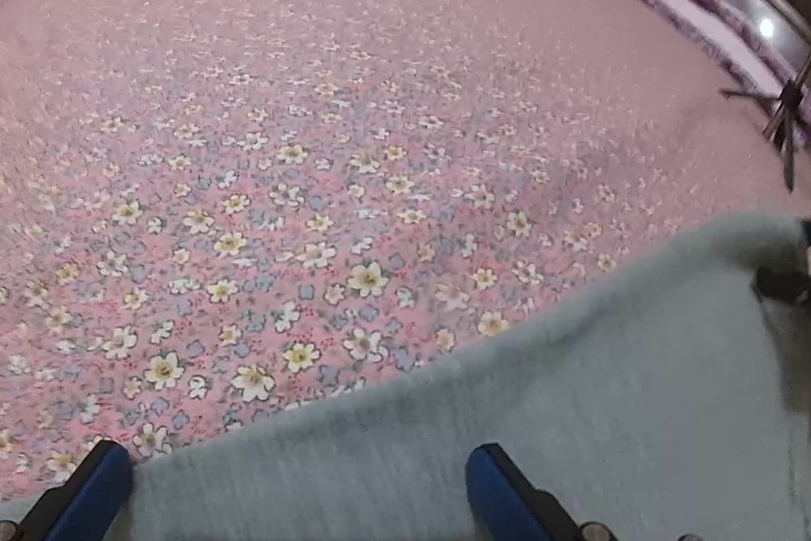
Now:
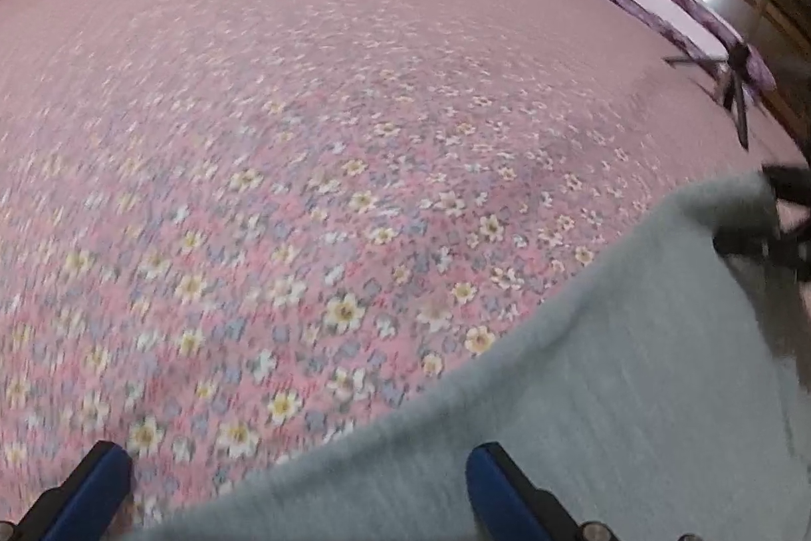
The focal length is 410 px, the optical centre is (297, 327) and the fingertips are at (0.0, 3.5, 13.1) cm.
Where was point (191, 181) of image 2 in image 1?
[240, 151]
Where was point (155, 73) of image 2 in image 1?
[216, 48]
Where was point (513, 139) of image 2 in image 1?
[551, 145]
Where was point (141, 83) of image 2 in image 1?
[203, 56]
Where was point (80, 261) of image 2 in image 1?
[129, 211]
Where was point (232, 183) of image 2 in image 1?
[278, 156]
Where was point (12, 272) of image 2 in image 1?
[64, 216]
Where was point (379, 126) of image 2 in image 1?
[423, 117]
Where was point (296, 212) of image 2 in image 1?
[335, 188]
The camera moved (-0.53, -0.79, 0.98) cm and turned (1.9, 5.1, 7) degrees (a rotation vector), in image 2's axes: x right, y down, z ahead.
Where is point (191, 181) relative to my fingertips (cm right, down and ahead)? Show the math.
Match in image 1: (240, 151)
Lens distortion: small
Without the rotation = (240, 151) rotated by (-1.9, -5.1, -7) degrees = (183, 174)
Shift in x = 183 − 191 = -8 px, too small to triangulate
Depth ≈ 15.7 cm
Right of the camera ≈ -4.4 cm
Down from the camera ≈ -6.0 cm
Offset = (right, down, depth) − fingertips = (-4.4, -6.0, 15.7) − (0.0, 3.5, 13.1) = (-4.4, -9.5, 2.6) cm
Between the fingers? no
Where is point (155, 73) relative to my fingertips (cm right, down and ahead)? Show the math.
Match in image 1: (216, 48)
Lens distortion: too large to triangulate
Depth ≈ 20.6 cm
Right of the camera ≈ -8.8 cm
Down from the camera ≈ -15.6 cm
Offset = (right, down, depth) − fingertips = (-8.8, -15.6, 20.6) − (0.0, 3.5, 13.1) = (-8.8, -19.1, 7.5) cm
Between the fingers? no
